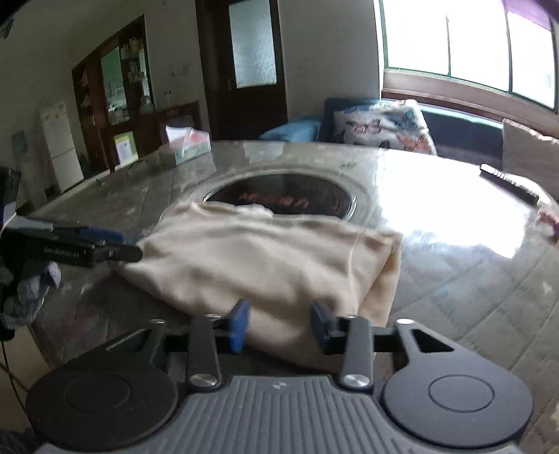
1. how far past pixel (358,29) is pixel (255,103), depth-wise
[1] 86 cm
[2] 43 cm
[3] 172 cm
1
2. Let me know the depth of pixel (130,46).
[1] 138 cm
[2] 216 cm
2
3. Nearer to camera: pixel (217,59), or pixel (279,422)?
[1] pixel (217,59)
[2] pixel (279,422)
2
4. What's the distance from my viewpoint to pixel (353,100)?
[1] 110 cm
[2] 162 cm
2
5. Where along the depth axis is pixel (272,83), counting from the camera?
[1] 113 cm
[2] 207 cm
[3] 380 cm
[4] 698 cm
2
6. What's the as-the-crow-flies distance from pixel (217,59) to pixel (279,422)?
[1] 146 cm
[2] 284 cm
2
